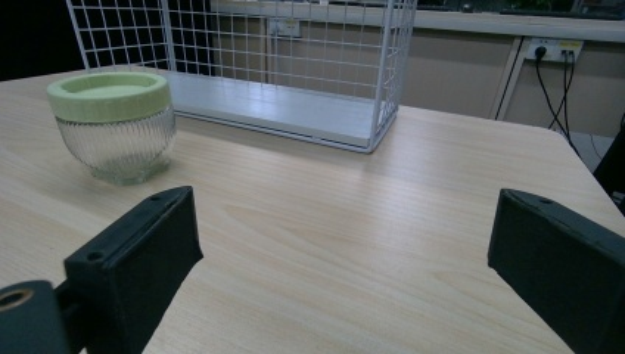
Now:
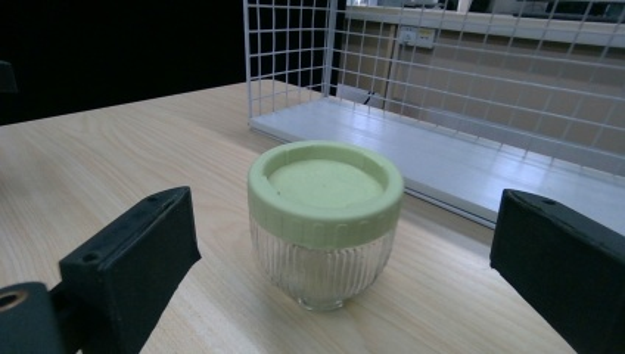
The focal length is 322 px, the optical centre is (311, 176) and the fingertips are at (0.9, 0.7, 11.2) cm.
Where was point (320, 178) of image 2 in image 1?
[114, 90]
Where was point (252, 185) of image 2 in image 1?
[48, 92]
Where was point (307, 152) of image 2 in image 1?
[105, 80]
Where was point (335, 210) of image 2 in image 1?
[119, 94]
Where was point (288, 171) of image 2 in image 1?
[90, 90]
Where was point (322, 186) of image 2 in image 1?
[116, 93]
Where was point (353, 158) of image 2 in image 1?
[140, 81]
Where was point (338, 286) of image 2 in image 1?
[138, 158]
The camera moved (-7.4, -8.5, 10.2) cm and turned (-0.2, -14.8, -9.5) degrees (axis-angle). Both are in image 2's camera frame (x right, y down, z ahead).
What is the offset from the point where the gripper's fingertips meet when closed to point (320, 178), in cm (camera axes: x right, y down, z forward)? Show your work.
Same point in image 1: (114, 90)
Lens distortion: small
Without the rotation = (114, 90) rotated by (0.2, 14.8, 9.5) degrees = (229, 76)
Parallax in y = 76 − 178 = -102 px
Pixels from centre = 76 − 176 = -100 px
Depth = (focal length × move down − pixels from centre × move ahead) / parallax = (322 × (-8.5) − (-100) × 10.2) / (-102) = (-2737 − (-1020)) / (-102) = -1717 / (-102) = 16.8 cm
Right of the camera = (x − centre x) × depth / focal length = (320 − 311) × 16.8 / 322 = 0.5 cm
Down from the camera = (y − centre y) × depth / focal length = (178 − 176) × 16.8 / 322 = 0.1 cm
Offset = (right, down, depth) − fingertips = (0.5, 0.1, 16.8) − (0.9, 0.7, 11.2) = (-0.4, -0.6, 5.6) cm
Between the fingers? no
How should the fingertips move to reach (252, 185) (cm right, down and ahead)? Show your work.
Same point in image 1: (48, 92)
Lens distortion: small
Without the rotation = (48, 92) rotated by (0.2, 14.8, 9.5) degrees = (178, 73)
Parallax in y = 73 − 185 = -112 px
Pixels from centre = 73 − 176 = -103 px
Depth = (focal length × move down − pixels from centre × move ahead) / parallax = (322 × (-8.5) − (-103) × 10.2) / (-112) = (-2737 − (-1050.6)) / (-112) = -1686.4 / (-112) = 15.1 cm
Right of the camera = (x − centre x) × depth / focal length = (252 − 311) × 15.1 / 322 = -2.8 cm
Down from the camera = (y − centre y) × depth / focal length = (185 − 176) × 15.1 / 322 = 0.4 cm
Offset = (right, down, depth) − fingertips = (-2.8, 0.4, 15.1) − (0.9, 0.7, 11.2) = (-3.7, -0.3, 3.9) cm
Between the fingers? no
